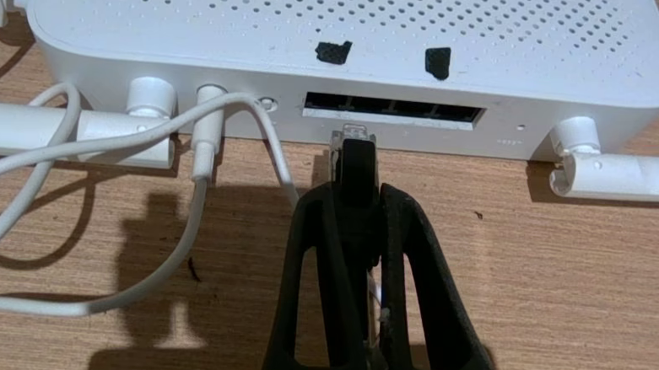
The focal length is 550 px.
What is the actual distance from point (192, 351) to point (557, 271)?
0.391 ft

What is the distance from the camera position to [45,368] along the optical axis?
5.71 inches

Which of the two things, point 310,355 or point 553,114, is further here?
point 553,114

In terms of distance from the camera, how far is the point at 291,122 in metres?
0.186

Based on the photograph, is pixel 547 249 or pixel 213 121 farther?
pixel 547 249

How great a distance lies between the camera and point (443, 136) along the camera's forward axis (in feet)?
0.631

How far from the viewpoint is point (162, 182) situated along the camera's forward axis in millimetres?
181

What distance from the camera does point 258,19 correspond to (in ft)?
0.565

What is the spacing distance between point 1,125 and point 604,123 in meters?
0.186

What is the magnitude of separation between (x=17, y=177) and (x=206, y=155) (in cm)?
6.7

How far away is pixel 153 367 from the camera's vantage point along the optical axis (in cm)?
14.9

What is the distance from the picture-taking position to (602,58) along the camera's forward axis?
7.36 inches

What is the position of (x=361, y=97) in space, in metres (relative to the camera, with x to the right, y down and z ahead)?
(0.010, -0.028, 0.182)

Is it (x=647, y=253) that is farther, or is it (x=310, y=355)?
(x=647, y=253)

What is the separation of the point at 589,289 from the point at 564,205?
3.2 centimetres

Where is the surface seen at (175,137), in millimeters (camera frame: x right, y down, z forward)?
(-54, -16, 191)

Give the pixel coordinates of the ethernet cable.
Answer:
[355, 160]

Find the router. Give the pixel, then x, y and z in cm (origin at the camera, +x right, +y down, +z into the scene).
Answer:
(350, 8), at (0.6, -5.5, 18.0)

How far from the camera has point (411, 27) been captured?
180 millimetres
